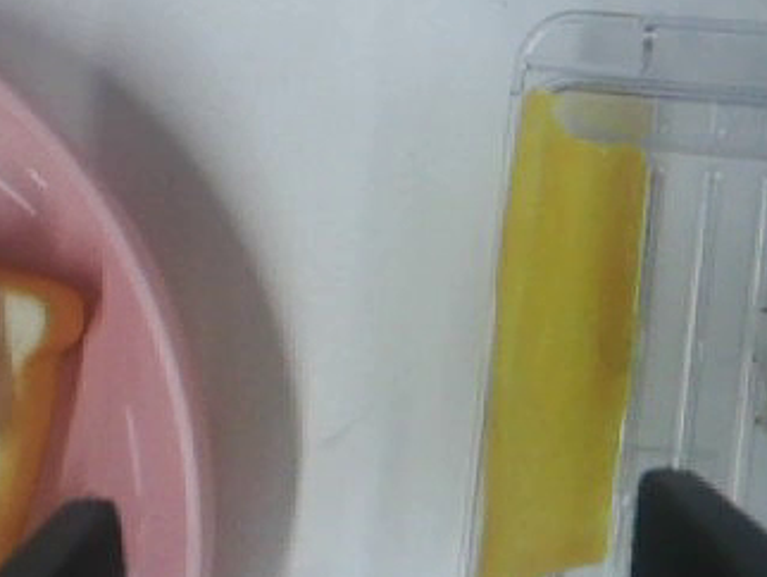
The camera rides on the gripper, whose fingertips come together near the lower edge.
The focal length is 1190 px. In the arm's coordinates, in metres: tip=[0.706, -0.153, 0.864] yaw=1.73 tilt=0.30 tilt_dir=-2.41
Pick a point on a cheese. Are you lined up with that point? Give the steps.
Cheese: pixel (558, 351)
Spot straight below the gripper: (442, 351)
Gap right in the image ≈ 0.022 m
Gap up in the image ≈ 0.006 m
Image right, in the arm's axes = (cos(yaw), sin(yaw)) = (cos(1.73), sin(1.73)) = (-0.159, 0.987)
Image up, in the arm's axes = (-sin(yaw), cos(yaw)) = (-0.987, -0.159)
Move = gap right × image right + gap up × image up = 0.022 × (-0.159, 0.987) + 0.006 × (-0.987, -0.159) = (-0.009, 0.021) m
New position = tip + move = (0.706, -0.153) + (-0.009, 0.021) = (0.697, -0.132) m
Length of the move = √((-0.009)² + 0.021²) = 0.023 m
Lined up (within 0.02 m)? 0.023 ≥ 0.02, so no
